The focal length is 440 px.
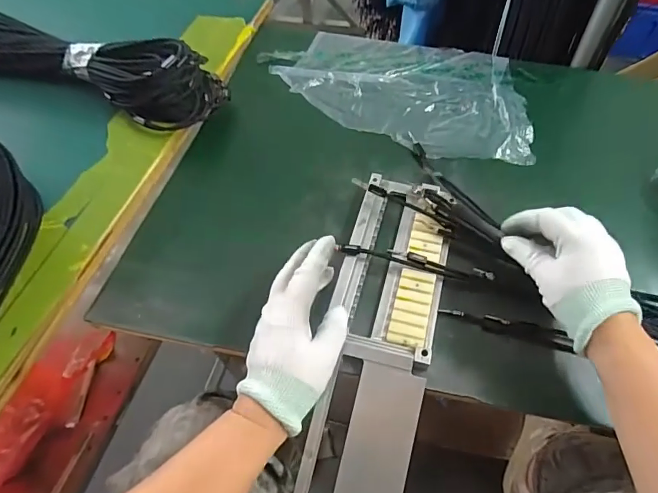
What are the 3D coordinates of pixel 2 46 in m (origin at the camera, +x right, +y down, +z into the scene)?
(-0.414, -0.256, 0.604)

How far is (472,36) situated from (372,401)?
0.73 metres

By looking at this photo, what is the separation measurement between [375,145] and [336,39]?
0.23 m

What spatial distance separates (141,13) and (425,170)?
694mm

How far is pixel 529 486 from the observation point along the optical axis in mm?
621

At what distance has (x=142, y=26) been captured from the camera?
2.888ft

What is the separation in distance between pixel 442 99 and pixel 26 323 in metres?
0.51

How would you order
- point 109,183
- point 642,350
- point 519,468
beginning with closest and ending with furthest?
point 642,350 < point 109,183 < point 519,468

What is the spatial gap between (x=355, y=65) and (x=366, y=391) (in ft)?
1.49

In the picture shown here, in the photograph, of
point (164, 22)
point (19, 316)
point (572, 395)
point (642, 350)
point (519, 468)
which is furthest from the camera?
point (164, 22)

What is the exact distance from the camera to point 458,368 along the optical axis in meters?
0.38

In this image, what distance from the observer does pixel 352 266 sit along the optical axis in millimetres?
425

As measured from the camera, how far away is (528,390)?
14.50 inches

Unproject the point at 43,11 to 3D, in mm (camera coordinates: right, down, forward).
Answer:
(-476, -396, 786)

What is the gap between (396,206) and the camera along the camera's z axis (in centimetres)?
47.7

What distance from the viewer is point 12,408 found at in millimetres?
624

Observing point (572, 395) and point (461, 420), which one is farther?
point (461, 420)

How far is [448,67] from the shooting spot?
0.60 meters

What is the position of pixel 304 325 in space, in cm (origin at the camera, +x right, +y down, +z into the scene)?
(-1.8, 6.2, 34.7)

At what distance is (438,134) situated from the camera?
0.53 m

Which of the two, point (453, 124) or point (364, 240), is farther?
point (453, 124)

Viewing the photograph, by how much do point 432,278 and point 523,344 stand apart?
0.10 metres

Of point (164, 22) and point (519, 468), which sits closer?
point (519, 468)
